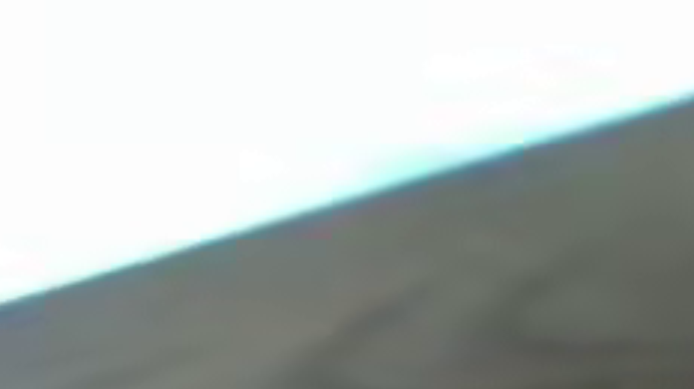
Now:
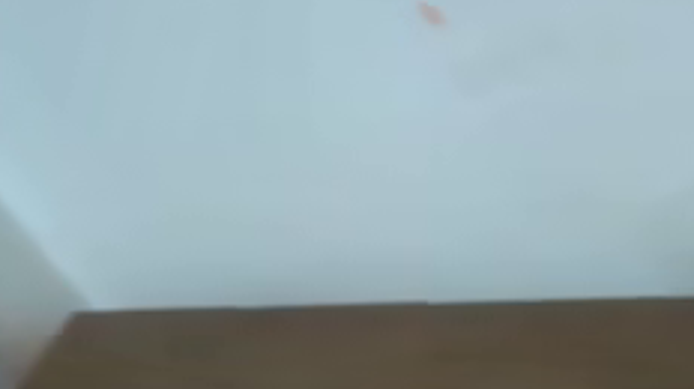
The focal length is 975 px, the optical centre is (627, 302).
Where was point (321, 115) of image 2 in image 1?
out of view
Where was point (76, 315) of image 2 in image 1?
out of view
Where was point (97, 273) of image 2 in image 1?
out of view
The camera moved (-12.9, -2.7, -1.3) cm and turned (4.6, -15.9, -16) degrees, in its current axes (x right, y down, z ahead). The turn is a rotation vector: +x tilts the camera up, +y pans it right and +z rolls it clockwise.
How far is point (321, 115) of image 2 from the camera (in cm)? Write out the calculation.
Same point in image 1: out of view, so can't triangulate
Depth by eye ≈ 53.7 cm
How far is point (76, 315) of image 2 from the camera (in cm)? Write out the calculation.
Same point in image 1: out of view, so can't triangulate
Depth by eye ≈ 67.0 cm
